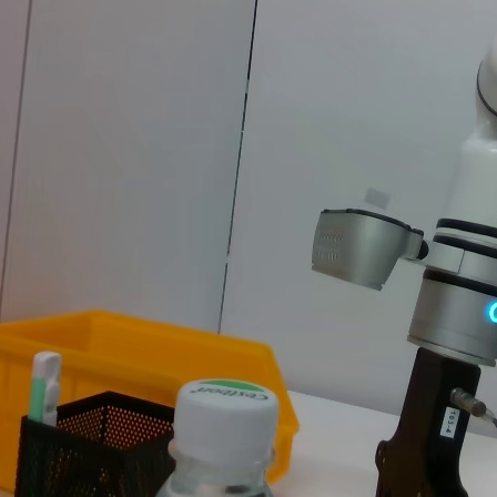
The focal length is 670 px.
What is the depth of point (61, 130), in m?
0.602
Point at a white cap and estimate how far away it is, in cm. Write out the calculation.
Position in the image: (224, 409)
Edge pixels: (176, 414), (276, 429)
Span in pixels = sqrt((276 - 176)^2 + (429 - 414)^2) = 101 px
Physical span: about 3.1 cm
Distance from the camera = focal length * physical span / span in pixels = 670 * 3.1 / 101 = 20.6 cm
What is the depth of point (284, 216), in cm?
90.0
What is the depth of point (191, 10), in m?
0.782
